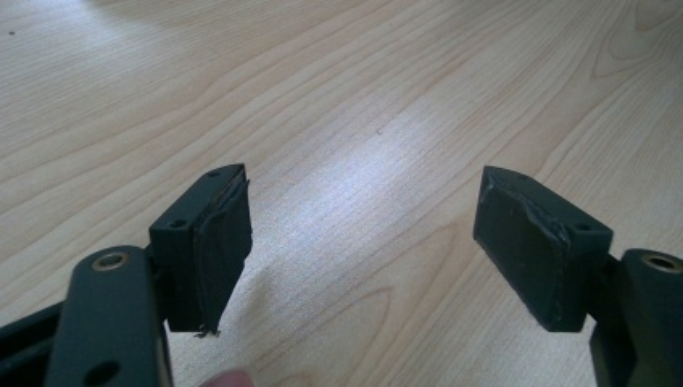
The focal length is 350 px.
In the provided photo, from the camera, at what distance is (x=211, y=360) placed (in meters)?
0.11

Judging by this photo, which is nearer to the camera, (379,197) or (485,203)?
(485,203)

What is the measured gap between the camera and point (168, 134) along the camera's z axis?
0.494 feet

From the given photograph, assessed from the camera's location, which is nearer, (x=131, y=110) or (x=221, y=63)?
(x=131, y=110)

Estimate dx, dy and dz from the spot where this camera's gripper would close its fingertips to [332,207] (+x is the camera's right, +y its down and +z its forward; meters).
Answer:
(-0.008, 0.010, 0.033)

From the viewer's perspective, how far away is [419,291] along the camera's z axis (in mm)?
127

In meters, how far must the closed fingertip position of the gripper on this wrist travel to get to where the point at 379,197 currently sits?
0.04

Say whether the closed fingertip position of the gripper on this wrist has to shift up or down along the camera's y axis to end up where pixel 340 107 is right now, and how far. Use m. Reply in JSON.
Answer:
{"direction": "up", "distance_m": 0.037}

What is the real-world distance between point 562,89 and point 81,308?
22.6 centimetres

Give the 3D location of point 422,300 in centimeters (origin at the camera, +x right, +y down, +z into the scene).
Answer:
(2.9, 3.8, 12.6)

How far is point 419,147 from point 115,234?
5.05 inches

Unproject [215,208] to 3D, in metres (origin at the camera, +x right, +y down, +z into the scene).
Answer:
(-0.030, 0.004, 0.082)

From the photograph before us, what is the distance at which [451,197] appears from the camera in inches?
5.86

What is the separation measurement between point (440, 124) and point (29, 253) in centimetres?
17.2

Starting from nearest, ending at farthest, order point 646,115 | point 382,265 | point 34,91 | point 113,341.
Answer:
point 113,341 → point 382,265 → point 34,91 → point 646,115

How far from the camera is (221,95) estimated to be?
0.17 meters

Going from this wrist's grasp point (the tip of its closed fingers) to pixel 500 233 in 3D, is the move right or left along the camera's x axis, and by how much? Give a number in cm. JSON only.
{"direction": "right", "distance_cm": 3.8}

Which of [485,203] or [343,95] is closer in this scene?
[485,203]

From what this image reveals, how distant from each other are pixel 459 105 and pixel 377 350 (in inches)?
4.90

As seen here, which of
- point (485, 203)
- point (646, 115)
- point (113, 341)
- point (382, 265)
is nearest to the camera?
point (113, 341)

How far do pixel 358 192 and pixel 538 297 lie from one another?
0.08m

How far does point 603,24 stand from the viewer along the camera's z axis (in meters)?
0.23

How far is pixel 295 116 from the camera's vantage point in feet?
0.53

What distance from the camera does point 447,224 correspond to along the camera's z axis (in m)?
0.14

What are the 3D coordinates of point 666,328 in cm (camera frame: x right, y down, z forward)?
(4.8, 2.0, 5.2)

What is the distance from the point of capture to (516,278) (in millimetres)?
88

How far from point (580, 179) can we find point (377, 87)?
0.345ft
